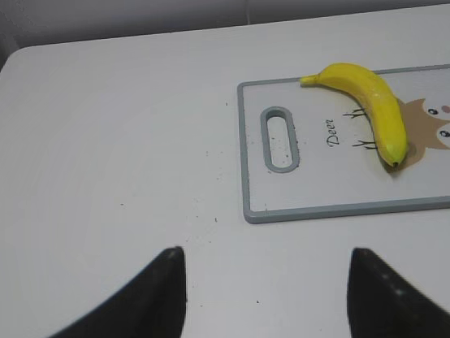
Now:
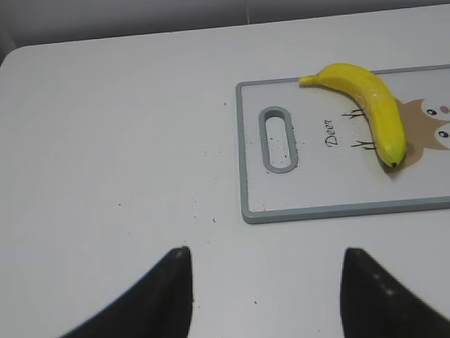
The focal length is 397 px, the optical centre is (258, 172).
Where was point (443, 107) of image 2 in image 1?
[444, 107]
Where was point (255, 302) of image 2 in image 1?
[257, 301]
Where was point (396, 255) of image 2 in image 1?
[398, 254]
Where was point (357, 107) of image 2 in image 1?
[359, 107]
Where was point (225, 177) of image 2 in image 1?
[227, 177]
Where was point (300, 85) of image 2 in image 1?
[301, 85]
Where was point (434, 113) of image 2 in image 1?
[436, 112]
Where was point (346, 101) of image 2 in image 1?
[347, 100]
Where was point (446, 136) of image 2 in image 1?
[447, 135]
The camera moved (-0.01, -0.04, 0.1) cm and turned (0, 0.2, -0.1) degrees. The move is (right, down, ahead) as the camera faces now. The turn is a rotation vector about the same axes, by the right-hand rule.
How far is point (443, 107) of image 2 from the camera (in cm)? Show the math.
Same point in image 1: (444, 107)
Lens distortion: small
With the camera's turn undone = (444, 107) rotated by (0, -0.2, 0.1) degrees = (442, 107)
Shift in x = 442 - 443 = -1 px, too small to triangulate
Depth ≈ 49.0 cm
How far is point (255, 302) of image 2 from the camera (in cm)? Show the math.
Same point in image 1: (257, 301)
Lens distortion: small
With the camera's turn undone = (257, 301) rotated by (0, -0.2, 0.1) degrees = (255, 301)
Shift in y = 301 - 302 = -1 px, too small to triangulate
Depth ≈ 34.9 cm
